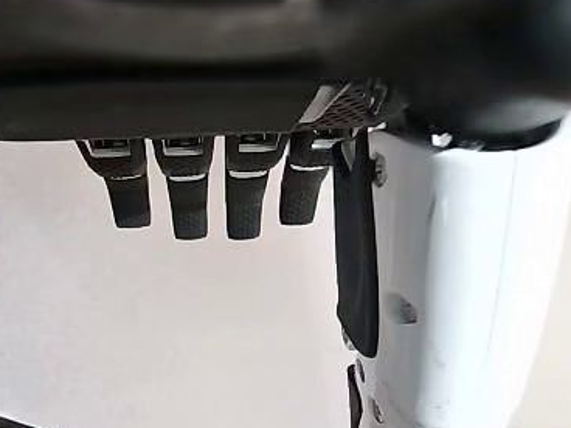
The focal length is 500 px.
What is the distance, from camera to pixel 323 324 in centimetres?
139.3

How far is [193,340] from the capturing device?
93.9 cm

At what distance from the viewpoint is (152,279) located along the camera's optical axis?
914mm

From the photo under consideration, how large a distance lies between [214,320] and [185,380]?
163mm

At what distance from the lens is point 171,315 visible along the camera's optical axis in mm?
916

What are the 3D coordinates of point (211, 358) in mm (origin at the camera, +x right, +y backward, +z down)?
(-145, -961, 287)

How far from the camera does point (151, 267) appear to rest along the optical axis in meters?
0.924

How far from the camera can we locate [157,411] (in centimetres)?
79.7

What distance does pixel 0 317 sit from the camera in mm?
638

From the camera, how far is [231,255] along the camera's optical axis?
1.149 meters

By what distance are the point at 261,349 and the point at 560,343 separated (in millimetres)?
627

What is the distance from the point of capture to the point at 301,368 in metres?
1.224

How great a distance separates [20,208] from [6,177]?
0.053m

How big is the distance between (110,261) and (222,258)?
31.6cm

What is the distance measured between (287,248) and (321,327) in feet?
0.794

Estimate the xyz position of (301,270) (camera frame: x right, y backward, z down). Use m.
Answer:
(0.043, -1.398, 0.158)

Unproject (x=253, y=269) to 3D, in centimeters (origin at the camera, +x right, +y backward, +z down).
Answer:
(-7.8, -120.3, 13.3)
